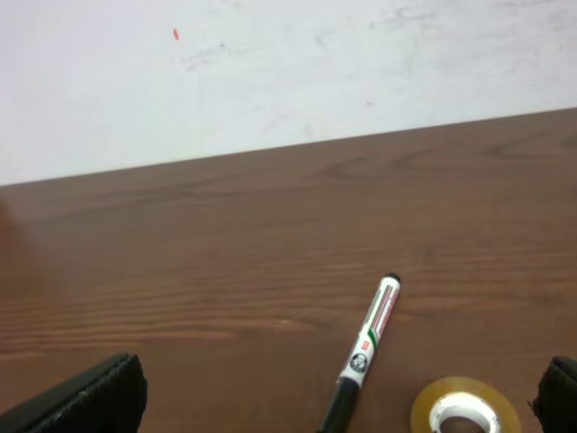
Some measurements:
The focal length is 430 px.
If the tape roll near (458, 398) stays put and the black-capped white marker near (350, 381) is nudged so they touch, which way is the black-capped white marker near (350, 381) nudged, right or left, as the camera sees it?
Right
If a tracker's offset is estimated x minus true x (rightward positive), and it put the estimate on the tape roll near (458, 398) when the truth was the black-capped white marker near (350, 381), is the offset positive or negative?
Positive
